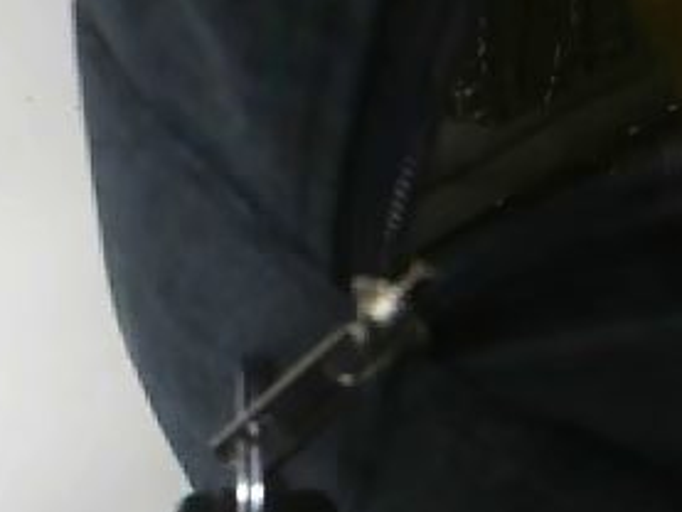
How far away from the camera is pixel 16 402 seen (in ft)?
0.62

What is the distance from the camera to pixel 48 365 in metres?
0.20

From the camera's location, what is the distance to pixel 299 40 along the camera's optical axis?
7.7cm

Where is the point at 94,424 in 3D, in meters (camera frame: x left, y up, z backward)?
(0.039, -0.027, -0.188)

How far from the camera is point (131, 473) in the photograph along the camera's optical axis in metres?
0.18

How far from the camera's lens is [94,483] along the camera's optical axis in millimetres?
181

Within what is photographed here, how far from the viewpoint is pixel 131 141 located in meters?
0.11

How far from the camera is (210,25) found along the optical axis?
3.31 inches

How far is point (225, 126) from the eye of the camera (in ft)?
0.30

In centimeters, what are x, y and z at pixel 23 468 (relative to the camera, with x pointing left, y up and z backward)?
(4.9, -3.3, -18.2)

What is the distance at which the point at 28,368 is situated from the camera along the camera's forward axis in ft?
0.64
